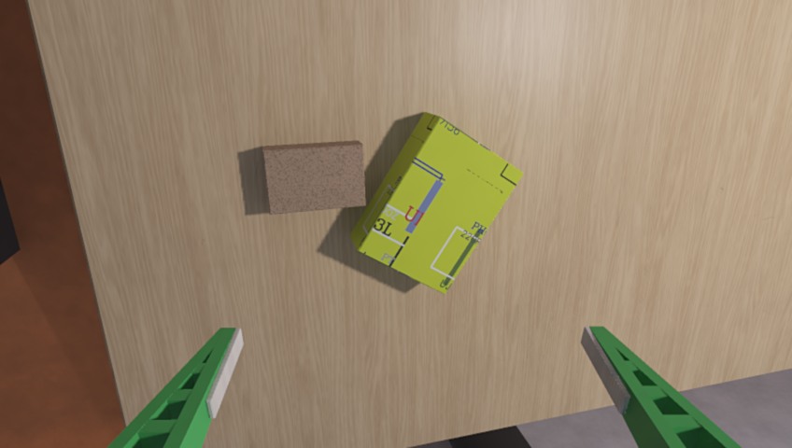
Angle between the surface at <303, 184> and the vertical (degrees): 90
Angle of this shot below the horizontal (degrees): 66
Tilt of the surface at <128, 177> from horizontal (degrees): 0
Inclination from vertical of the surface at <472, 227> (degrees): 90
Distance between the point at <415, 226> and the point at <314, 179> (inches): 3
